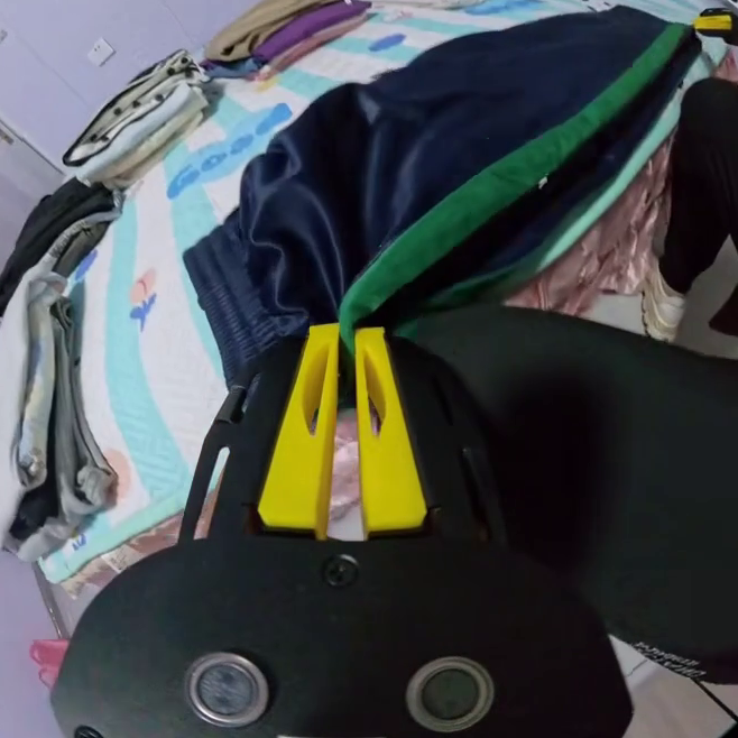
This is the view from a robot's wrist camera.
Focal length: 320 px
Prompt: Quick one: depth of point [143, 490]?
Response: 41.5 cm.

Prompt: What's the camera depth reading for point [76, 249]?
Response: 65.6 cm.

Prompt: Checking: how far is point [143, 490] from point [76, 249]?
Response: 79.5 cm.

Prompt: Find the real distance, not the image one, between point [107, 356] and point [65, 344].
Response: 18.5 cm.

